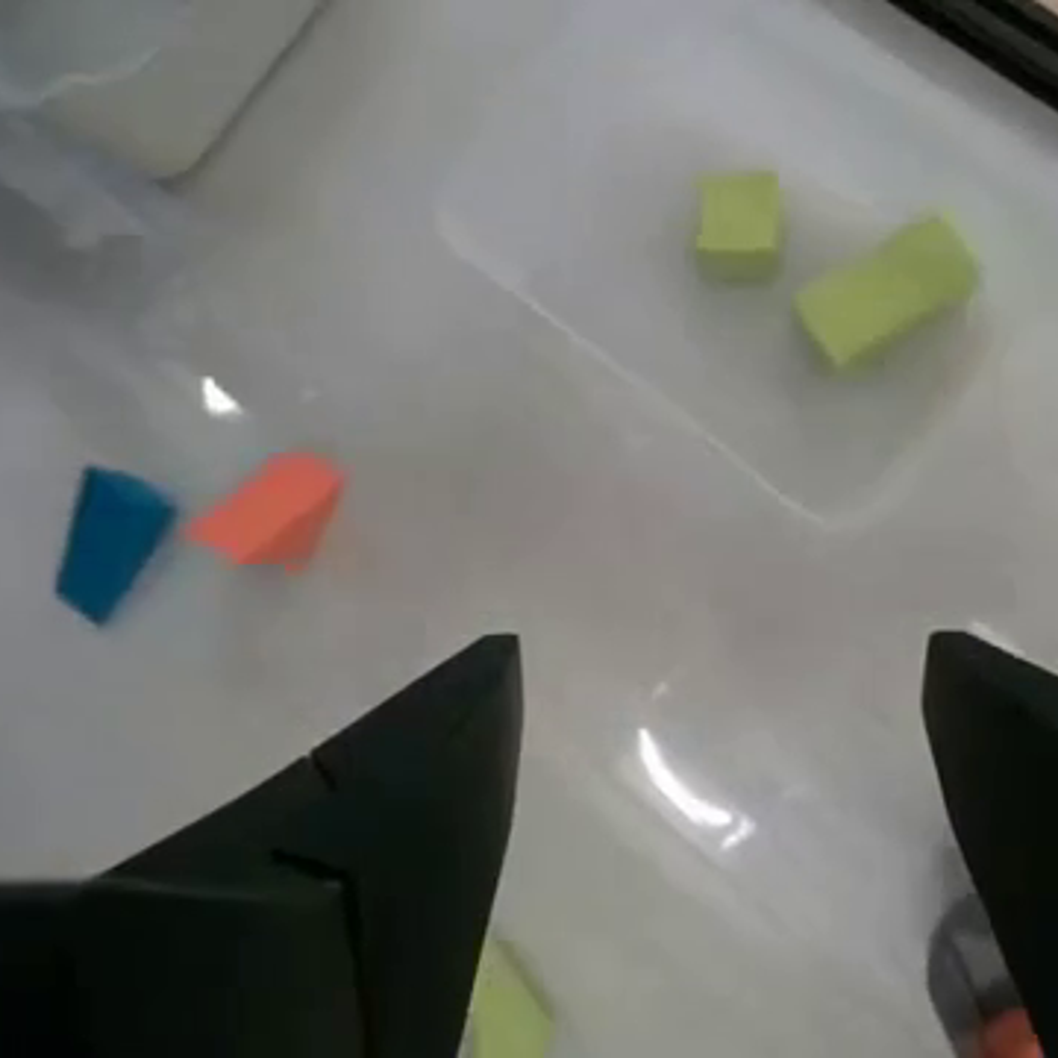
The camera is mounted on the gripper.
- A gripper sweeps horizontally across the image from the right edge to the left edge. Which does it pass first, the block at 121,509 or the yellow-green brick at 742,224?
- the yellow-green brick
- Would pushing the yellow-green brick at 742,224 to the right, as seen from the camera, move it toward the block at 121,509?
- no
